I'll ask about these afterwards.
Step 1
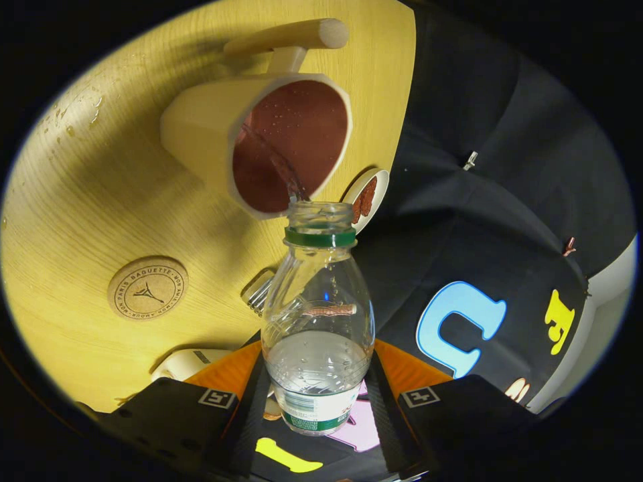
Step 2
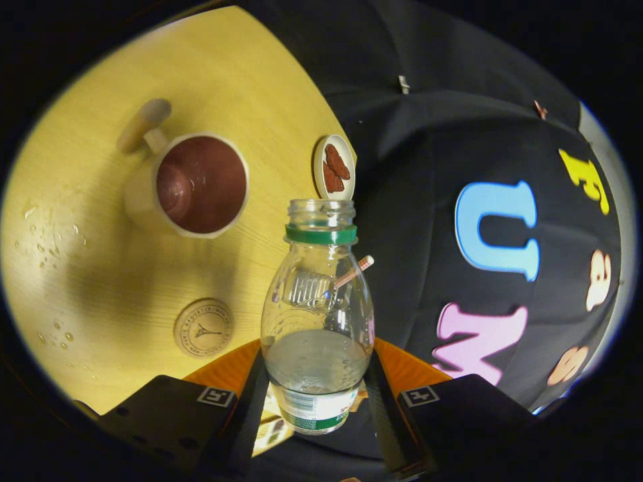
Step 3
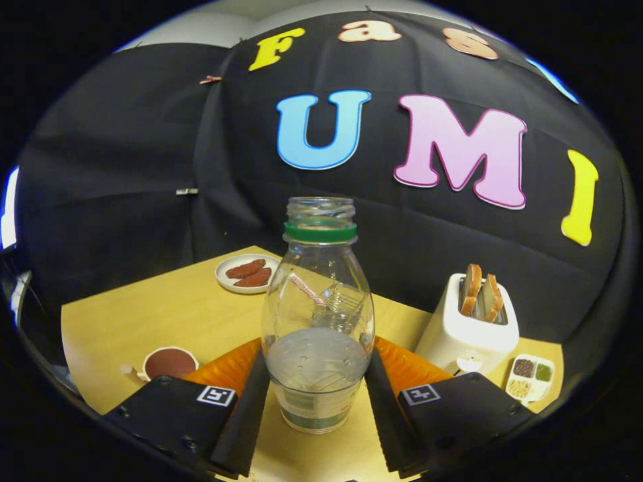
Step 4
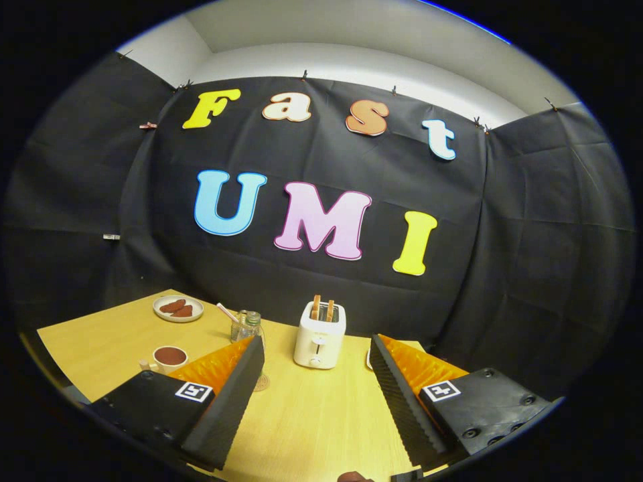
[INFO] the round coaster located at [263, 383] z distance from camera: 39.7 cm
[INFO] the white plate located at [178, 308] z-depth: 65.3 cm
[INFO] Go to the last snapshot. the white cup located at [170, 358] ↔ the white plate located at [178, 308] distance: 39.2 cm
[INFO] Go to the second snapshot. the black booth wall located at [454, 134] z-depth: 62.3 cm
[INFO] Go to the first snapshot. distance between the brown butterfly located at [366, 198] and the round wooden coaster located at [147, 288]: 46.9 cm
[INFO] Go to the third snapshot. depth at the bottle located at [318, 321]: 9.0 cm
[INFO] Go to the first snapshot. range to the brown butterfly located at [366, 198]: 49.8 cm
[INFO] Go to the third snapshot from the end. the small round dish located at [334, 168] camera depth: 51.4 cm
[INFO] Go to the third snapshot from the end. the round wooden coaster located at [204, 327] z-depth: 21.6 cm
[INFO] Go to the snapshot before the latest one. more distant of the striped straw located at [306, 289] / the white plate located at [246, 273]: the white plate
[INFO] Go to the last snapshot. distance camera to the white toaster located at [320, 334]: 49.8 cm
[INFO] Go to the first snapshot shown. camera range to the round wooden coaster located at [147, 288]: 15.9 cm
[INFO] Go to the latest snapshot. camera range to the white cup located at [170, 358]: 31.9 cm
